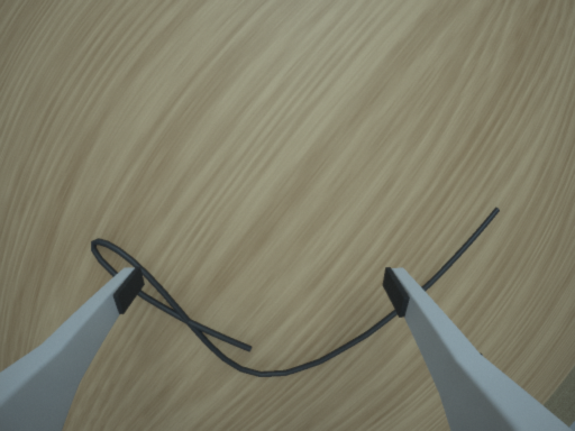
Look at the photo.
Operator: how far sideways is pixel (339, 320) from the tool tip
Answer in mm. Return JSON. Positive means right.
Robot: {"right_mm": 40}
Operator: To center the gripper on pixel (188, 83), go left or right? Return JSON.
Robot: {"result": "left"}
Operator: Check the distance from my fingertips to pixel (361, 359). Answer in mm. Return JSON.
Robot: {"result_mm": 91}
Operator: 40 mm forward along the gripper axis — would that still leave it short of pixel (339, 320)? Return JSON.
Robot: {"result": false}
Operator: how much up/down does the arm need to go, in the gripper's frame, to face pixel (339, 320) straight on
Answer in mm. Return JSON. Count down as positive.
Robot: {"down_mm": 40}
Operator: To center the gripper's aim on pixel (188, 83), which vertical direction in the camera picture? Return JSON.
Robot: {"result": "up"}
